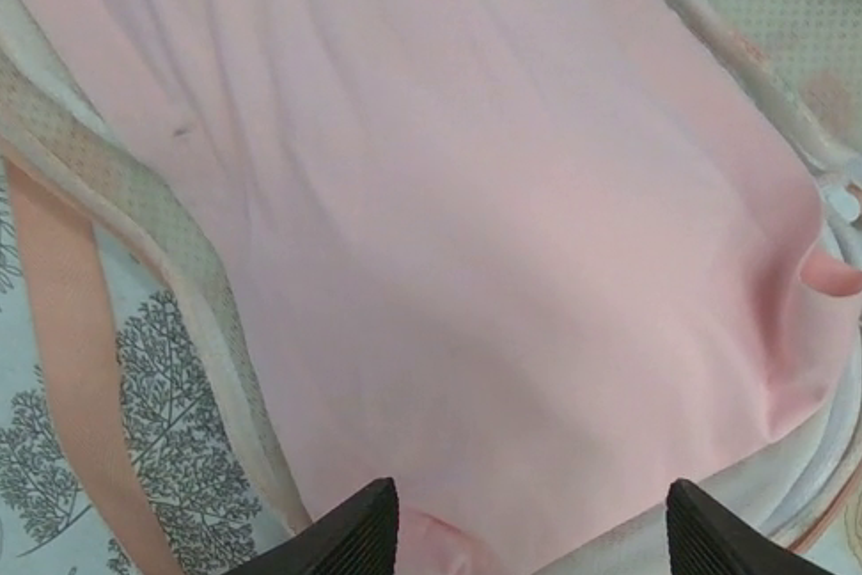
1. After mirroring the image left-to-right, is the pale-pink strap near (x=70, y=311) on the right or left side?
right
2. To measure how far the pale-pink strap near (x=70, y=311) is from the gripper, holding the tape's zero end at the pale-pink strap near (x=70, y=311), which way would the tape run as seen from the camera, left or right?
right
